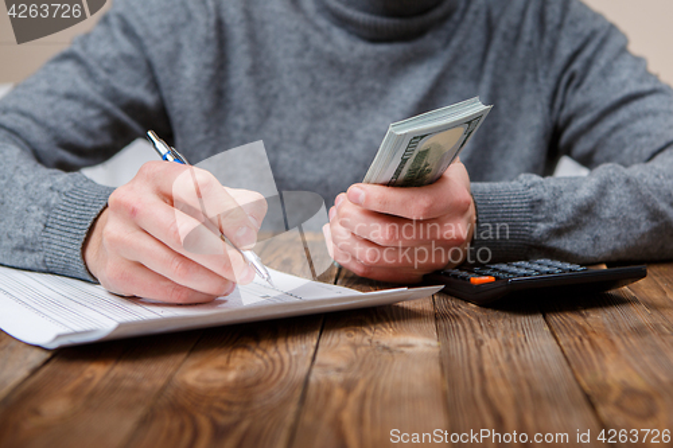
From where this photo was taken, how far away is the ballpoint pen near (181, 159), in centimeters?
48.0
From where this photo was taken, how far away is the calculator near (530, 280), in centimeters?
42.9
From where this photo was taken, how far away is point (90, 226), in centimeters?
50.6
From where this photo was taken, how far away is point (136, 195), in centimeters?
43.9
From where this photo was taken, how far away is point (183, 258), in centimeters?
42.4
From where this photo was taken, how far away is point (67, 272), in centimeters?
51.3
